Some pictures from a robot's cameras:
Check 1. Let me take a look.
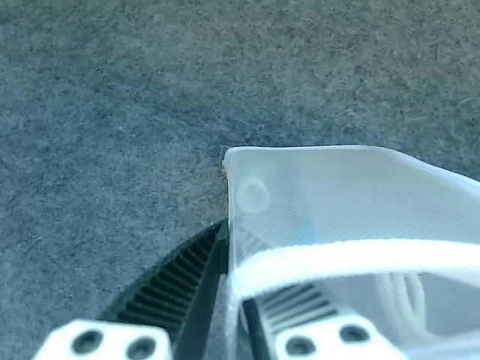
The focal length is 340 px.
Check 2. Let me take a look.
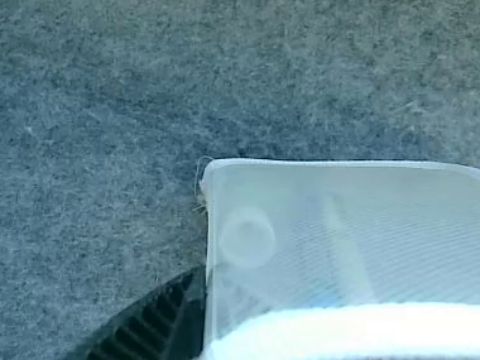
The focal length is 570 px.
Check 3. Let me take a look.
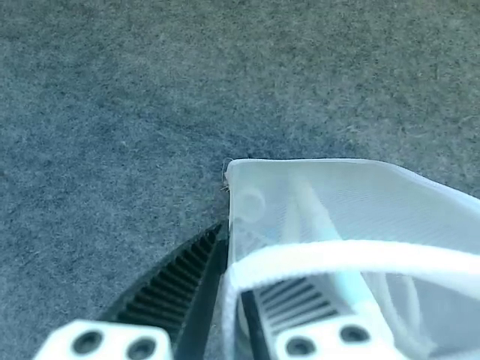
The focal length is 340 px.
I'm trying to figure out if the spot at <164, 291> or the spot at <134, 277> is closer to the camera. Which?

the spot at <164, 291>

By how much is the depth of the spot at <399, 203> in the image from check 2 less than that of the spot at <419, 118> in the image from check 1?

4 centimeters

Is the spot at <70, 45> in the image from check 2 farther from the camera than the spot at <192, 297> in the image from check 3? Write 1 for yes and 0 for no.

1

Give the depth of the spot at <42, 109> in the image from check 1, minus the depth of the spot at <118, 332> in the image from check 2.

19 centimeters

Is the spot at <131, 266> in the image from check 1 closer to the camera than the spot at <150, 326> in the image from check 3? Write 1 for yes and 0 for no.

0

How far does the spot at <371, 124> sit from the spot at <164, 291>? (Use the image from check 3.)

24 centimeters

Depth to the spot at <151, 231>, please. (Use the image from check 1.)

28 centimeters

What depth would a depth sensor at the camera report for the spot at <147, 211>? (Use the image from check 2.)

28 centimeters

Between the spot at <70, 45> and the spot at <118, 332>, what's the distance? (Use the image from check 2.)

23 centimeters

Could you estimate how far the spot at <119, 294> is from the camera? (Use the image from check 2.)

27 centimeters

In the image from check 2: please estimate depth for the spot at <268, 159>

29 centimeters

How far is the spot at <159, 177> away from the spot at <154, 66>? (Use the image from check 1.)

10 centimeters

